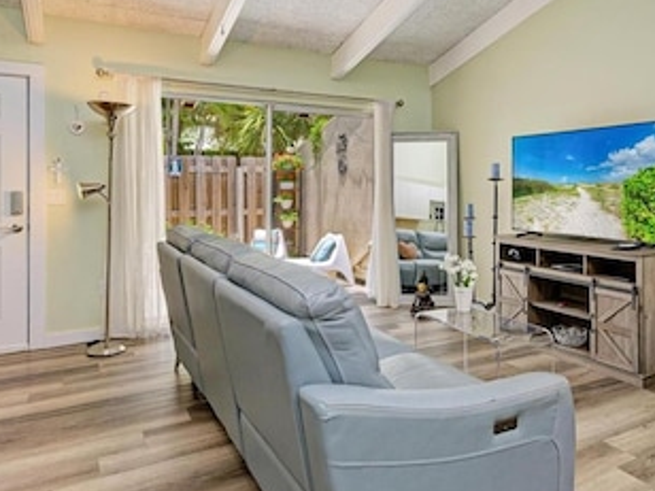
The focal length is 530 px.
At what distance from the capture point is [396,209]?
5371 millimetres

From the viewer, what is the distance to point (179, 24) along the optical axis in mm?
4322

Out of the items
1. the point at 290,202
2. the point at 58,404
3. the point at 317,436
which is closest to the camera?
the point at 317,436

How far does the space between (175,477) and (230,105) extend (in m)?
3.39

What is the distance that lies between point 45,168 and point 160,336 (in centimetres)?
156

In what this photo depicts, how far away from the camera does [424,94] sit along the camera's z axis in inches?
218

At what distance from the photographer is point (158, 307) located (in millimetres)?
4575

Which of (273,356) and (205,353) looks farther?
(205,353)

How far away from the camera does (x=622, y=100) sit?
3474mm

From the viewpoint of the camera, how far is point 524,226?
13.7 ft

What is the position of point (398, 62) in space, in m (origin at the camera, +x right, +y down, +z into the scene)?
(0.77, -1.95, 5.32)

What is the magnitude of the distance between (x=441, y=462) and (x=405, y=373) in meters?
0.69

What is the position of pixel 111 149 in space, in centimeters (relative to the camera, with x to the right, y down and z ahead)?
(-163, -78, 430)

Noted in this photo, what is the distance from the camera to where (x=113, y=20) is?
4.24 meters

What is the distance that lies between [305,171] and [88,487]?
3540 mm

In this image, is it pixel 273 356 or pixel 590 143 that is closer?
pixel 273 356

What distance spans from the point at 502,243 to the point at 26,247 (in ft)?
11.9

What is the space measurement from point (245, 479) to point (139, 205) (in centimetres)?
264

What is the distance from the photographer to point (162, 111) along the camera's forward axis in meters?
4.61

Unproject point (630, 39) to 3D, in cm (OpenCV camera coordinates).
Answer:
(215, -146, 334)

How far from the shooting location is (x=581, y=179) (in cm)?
355

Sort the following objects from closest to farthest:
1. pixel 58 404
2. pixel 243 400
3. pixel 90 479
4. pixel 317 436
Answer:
pixel 317 436
pixel 243 400
pixel 90 479
pixel 58 404

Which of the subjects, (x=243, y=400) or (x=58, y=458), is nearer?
(x=243, y=400)
